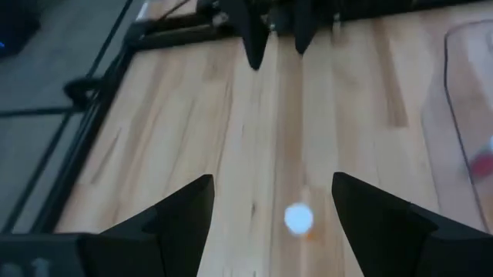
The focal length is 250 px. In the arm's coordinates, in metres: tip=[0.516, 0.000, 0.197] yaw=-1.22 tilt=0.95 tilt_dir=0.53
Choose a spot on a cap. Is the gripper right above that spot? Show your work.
Cap: pixel (300, 218)
Going straight down, the gripper lands at: (302, 255)
Offset right in the picture: about 0.005 m
Offset up in the picture: about 0.023 m
Picture right, in the arm's axes = (cos(yaw), sin(yaw)) = (cos(-1.22), sin(-1.22)) = (0.344, -0.939)
Picture up, in the arm's axes = (-sin(yaw), cos(yaw)) = (0.939, 0.344)
Move = offset right * picture right + offset up * picture up = 0.005 * (0.344, -0.939) + 0.023 * (0.939, 0.344) = (0.023, 0.003) m
Target = tip + move = (0.516, 0.000) + (0.023, 0.003) = (0.539, 0.003) m
Distance to move = sqrt(0.023^2 + 0.003^2) = 0.023 m
Lined up (within 0.02 m)? 0.023 >= 0.02, so no
